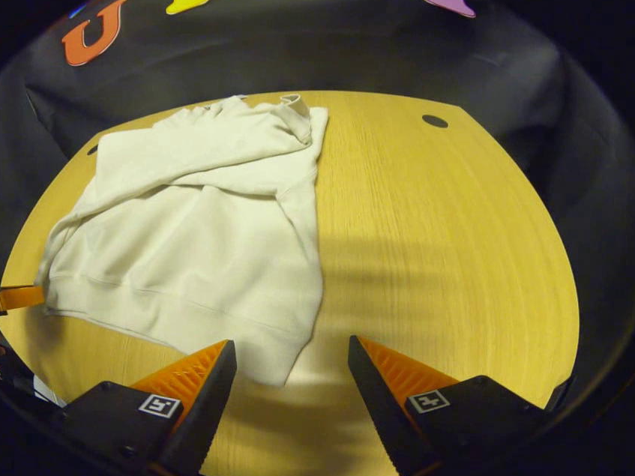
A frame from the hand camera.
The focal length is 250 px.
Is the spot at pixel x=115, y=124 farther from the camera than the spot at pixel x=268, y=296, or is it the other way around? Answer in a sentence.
The more distant is the spot at pixel x=115, y=124.
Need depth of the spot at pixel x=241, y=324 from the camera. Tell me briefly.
Looks like 17.2 cm.
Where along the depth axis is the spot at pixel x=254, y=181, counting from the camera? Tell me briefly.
About 25.5 cm from the camera.
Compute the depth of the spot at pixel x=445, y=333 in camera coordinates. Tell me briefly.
17.0 cm or so.
